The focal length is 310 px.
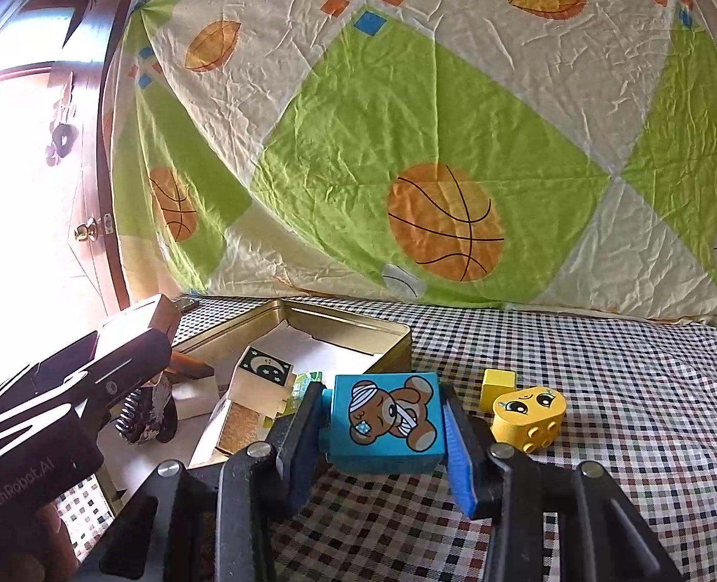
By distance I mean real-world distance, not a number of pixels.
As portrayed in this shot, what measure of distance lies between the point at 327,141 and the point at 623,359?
1.551 ft

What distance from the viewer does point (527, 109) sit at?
0.986ft

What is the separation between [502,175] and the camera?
13.45 inches

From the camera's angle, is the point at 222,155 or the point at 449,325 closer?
the point at 449,325

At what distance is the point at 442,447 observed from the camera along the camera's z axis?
8.7 cm

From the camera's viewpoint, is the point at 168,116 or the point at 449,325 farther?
the point at 168,116

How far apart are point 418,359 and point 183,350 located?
0.830 feet

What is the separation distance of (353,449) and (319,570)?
0.349ft

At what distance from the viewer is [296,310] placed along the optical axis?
0.383 meters

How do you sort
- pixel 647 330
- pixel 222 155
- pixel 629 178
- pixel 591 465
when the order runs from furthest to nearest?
pixel 222 155, pixel 647 330, pixel 629 178, pixel 591 465

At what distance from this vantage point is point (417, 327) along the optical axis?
39.6 cm

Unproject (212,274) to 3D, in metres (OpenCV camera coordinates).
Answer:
(-0.277, -0.034, 0.548)

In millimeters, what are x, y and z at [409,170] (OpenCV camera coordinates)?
(64, -157, 379)

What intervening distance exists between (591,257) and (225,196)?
58.2cm

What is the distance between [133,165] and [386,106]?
1.926ft

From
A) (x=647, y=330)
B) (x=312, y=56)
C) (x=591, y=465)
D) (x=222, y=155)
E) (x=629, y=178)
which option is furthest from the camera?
(x=222, y=155)

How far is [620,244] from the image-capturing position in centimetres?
30.7

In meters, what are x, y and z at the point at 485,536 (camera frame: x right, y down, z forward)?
(0.070, 0.139, 0.126)

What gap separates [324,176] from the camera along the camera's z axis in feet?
1.374

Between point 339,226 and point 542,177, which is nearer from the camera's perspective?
point 542,177

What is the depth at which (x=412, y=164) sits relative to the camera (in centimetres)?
37.6

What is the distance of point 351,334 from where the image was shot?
1.115ft
